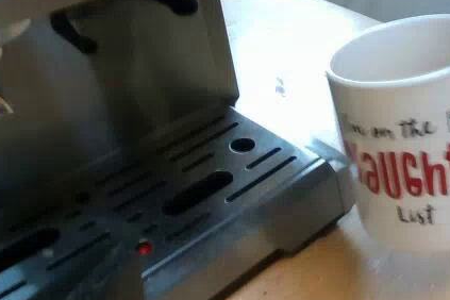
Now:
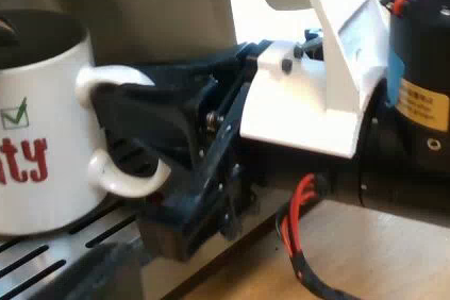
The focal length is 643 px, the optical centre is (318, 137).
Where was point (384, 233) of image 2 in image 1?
[372, 278]
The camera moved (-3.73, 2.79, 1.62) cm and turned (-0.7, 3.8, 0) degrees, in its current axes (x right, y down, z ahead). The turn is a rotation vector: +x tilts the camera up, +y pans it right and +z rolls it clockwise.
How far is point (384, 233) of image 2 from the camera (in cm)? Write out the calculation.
Same point in image 1: (372, 278)
Lens distortion: small
Corrected for the turn = (372, 278) rotated by (0.7, -3.8, 0) degrees = (329, 269)
Parallax in x = 329 - 384 = -55 px
Pixels from centre = 329 - 318 = 11 px
Depth = (focal length × move right - pixels from centre × move ahead) / parallax = (643 × (-3.73) - 11 × 1.62) / (-55) = (-2398.39 - 17.82) / (-55) = -2416.21 / (-55) = 43.9 cm
